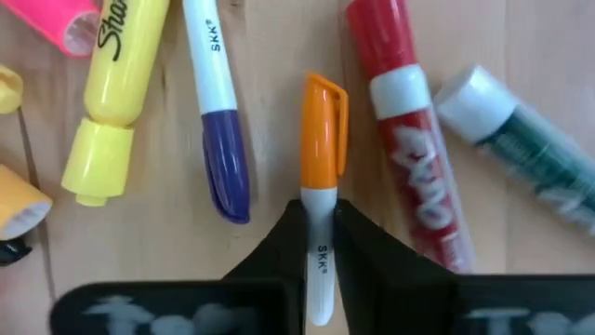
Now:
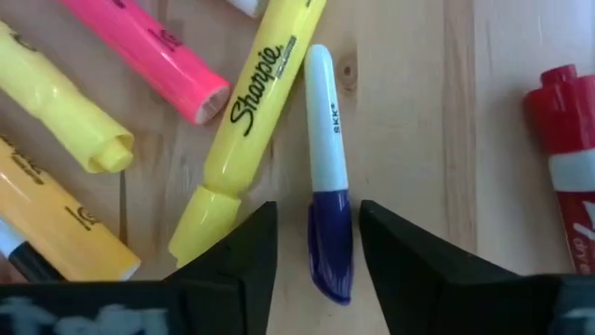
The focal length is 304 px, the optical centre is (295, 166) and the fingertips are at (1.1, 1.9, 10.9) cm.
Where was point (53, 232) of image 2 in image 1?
out of view
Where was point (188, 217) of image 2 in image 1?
[76, 151]
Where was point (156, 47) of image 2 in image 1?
out of view
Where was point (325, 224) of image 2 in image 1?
[215, 144]
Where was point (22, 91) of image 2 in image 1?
out of view
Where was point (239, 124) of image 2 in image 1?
[106, 48]
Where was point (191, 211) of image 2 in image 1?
[77, 145]
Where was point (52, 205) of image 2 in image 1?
out of view
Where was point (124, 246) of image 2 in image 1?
[30, 186]
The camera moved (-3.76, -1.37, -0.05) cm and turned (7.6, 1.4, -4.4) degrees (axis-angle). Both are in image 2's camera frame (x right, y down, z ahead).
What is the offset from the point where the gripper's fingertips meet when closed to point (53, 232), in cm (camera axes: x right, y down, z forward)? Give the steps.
Same point in image 1: out of view, so can't triangulate
Estimated depth ≈ 9.3 cm
Right of the camera = (x − centre x) × depth ÷ focal length = (53 − 295) × 9.3 ÷ 304 = -7.4 cm
Down from the camera = (y − centre y) × depth ÷ focal length = (232 − 166) × 9.3 ÷ 304 = 2.0 cm
From the fingertips = (right, down, depth) − fingertips = (-7.4, 2.0, 9.3) − (1.1, 1.9, 10.9) = (-8.5, 0.1, -1.6) cm
Is that point where the fingertips would close? no
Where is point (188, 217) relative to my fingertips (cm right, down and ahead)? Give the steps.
Same point in image 1: (76, 151)
Lens distortion: small
Corrected for the turn = (76, 151) rotated by (-7.6, -1.4, 4.4) degrees = (65, 174)
Disparity in x = 65 − 188 = -123 px
Pixels from centre = 65 − 295 = -230 px
Depth = (focal length × move right − pixels from centre × move ahead) ÷ disparity = (304 × (-3.76) − (-230) × (-0.05)) ÷ (-123) = (-1143.04 − 11.5) ÷ (-123) = -1154.54 ÷ (-123) = 9.4 cm
Right of the camera = (x − centre x) × depth ÷ focal length = (188 − 295) × 9.4 ÷ 304 = -3.3 cm
Down from the camera = (y − centre y) × depth ÷ focal length = (217 − 166) × 9.4 ÷ 304 = 1.6 cm
From the fingertips = (right, down, depth) − fingertips = (-3.3, 1.6, 9.4) − (1.1, 1.9, 10.9) = (-4.4, -0.3, -1.5) cm
Is that point where the fingertips would close? maybe
